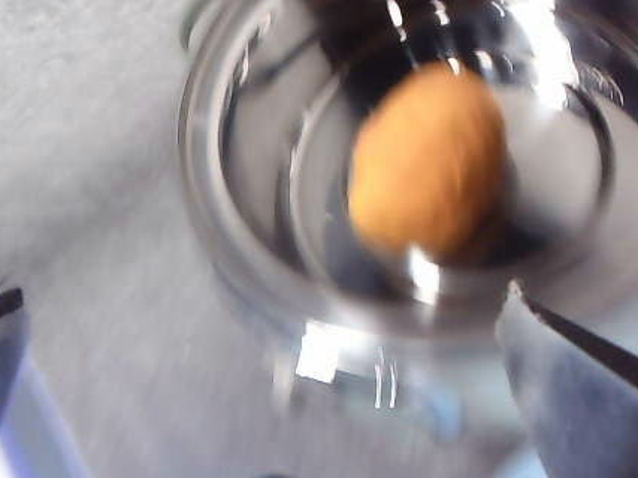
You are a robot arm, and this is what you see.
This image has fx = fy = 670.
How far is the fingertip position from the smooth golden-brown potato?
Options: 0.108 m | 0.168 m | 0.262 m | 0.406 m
0.168 m
